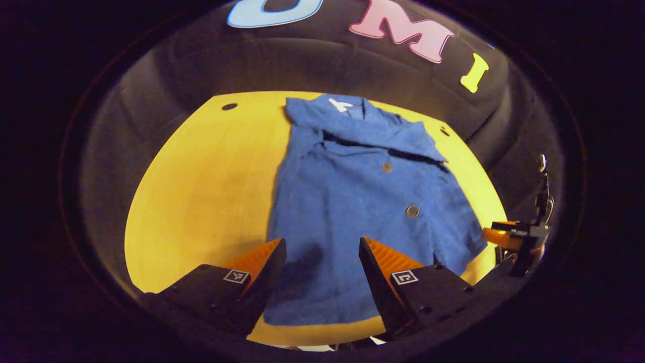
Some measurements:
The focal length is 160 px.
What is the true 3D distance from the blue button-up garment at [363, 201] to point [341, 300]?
That's roughly 171 mm.

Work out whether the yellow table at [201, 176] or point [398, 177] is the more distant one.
Point [398, 177] is farther.

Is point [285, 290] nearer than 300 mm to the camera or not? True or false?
True

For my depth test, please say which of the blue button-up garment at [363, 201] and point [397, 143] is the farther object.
Point [397, 143] sits farther back.

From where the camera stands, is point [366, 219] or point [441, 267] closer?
Pretty sure it's point [441, 267].

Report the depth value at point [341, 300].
Approximately 150 mm.

